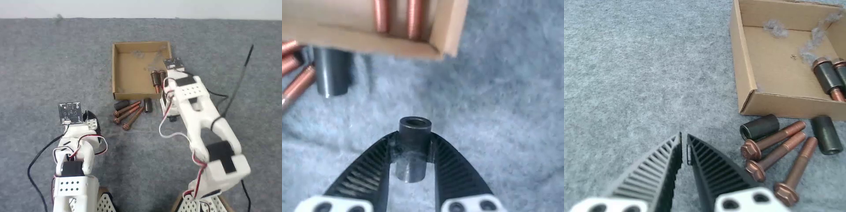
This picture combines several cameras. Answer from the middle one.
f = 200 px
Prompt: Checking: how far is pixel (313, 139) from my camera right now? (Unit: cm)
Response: about 16.3 centimetres

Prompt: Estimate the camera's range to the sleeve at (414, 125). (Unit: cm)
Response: about 11.5 centimetres

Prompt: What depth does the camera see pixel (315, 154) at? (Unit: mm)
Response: about 168 millimetres

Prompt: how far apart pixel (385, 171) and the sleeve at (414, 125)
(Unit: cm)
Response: about 3.0 centimetres

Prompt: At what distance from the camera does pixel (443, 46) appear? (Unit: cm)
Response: about 9.5 centimetres

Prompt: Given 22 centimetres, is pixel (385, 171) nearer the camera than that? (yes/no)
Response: yes

